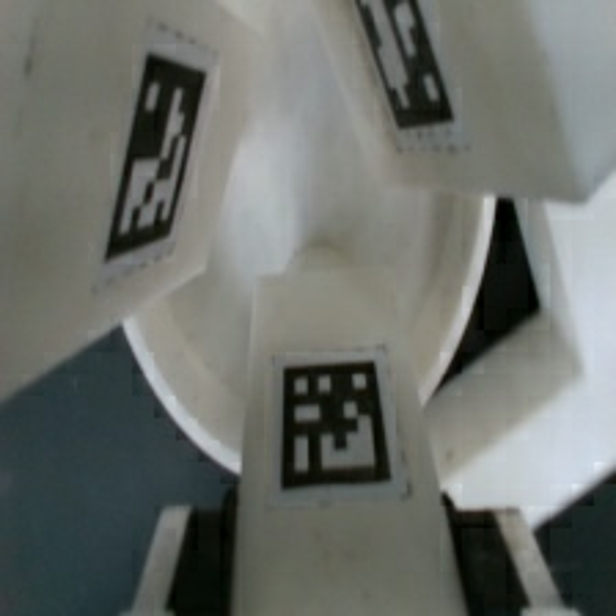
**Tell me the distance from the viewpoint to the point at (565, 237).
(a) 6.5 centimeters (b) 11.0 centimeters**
b

